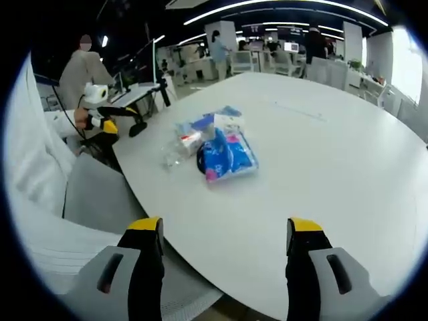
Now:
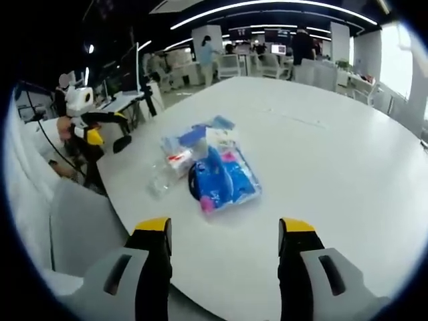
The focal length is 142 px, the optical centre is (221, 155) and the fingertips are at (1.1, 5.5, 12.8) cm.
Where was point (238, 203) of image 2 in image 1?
[236, 173]
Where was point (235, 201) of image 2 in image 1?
[233, 171]
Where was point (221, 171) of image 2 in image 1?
[224, 148]
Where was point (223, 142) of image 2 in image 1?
[229, 125]
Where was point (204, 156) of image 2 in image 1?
[211, 138]
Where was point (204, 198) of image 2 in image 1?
[209, 171]
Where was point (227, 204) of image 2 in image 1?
[227, 174]
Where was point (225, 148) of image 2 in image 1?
[230, 131]
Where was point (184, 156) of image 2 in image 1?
[195, 136]
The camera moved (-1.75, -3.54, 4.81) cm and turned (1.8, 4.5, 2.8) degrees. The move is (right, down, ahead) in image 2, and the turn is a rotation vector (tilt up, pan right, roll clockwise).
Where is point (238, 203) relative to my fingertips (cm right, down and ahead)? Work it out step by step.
Match in image 1: (236, 173)
Lens distortion: too large to triangulate
Depth by eye ≈ 21.7 cm
Right of the camera ≈ 2.7 cm
Down from the camera ≈ 7.7 cm
Offset = (right, down, depth) − fingertips = (2.7, 7.7, 21.7) − (1.1, 5.5, 12.8) = (1.6, 2.2, 8.9) cm
Would the fingertips close on that exact spot? no
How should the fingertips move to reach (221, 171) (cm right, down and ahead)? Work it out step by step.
Match in image 1: (224, 148)
Lens distortion: small
Without the rotation = (224, 148) rotated by (-1.8, -4.5, -2.8) degrees = (213, 153)
Disparity in y = 153 − 171 = -18 px
Pixels from centre = 153 − 155 = -2 px
Depth = (focal length × move down − pixels from centre × move ahead) / disparity = (142 × (-3.54) − (-2) × 4.81) / (-18) = (-502.68 − (-9.62)) / (-18) = -493.06 / (-18) = 27.4 cm
Right of the camera ≈ -0.2 cm
Down from the camera ≈ 3.1 cm
Offset = (right, down, depth) − fingertips = (-0.2, 3.1, 27.4) − (1.1, 5.5, 12.8) = (-1.3, -2.4, 14.6) cm
Would the fingertips close on that exact spot? no
